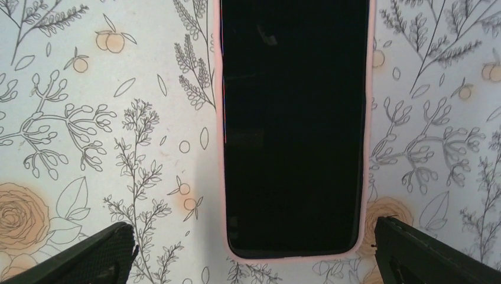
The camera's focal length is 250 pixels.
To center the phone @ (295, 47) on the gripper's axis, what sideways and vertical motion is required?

1.7 centimeters to the right, 6.2 centimeters up.

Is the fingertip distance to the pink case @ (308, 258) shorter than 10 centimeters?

Yes.

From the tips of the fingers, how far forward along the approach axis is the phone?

Around 5.5 centimeters.

